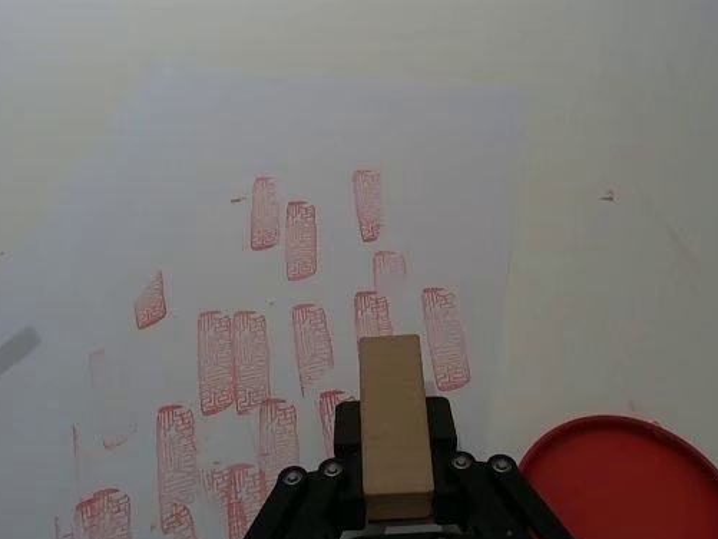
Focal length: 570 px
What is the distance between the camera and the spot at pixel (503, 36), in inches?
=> About 11.8 inches
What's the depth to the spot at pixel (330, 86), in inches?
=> About 11.6 inches
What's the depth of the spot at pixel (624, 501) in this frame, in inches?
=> About 6.3 inches
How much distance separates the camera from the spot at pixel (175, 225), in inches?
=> About 9.9 inches
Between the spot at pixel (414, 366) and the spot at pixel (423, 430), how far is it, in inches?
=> About 0.8 inches
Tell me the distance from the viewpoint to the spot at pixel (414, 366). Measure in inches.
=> About 6.6 inches
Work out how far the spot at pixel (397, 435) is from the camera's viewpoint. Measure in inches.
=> About 6.1 inches
